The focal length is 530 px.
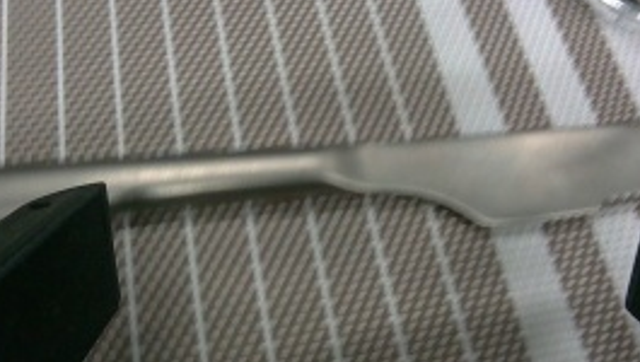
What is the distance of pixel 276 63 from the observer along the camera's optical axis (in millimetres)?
126

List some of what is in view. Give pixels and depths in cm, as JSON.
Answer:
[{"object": "table knife", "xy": [486, 172], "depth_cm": 11.3}, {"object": "striped placemat", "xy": [295, 358], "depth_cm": 10.2}]

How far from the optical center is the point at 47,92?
0.396 ft

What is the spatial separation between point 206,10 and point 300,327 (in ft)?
0.263

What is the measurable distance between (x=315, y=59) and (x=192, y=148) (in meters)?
0.037

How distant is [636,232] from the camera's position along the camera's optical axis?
0.114 metres

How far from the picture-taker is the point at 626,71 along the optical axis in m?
0.130

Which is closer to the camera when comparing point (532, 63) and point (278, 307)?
point (278, 307)

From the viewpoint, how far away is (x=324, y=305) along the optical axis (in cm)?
10.6

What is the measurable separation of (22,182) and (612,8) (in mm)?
148

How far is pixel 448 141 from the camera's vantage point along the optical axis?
0.382 feet

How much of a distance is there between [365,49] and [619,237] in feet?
0.235

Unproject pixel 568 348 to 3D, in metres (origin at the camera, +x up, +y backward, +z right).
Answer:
(-0.034, -0.104, 0.050)

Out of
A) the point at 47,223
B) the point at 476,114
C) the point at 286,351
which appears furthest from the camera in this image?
the point at 476,114

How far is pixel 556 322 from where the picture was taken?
0.348 feet

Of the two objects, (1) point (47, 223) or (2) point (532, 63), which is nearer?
(1) point (47, 223)

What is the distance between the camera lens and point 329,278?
0.354 ft

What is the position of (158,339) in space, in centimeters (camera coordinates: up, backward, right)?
(-3.1, -10.3, -3.2)
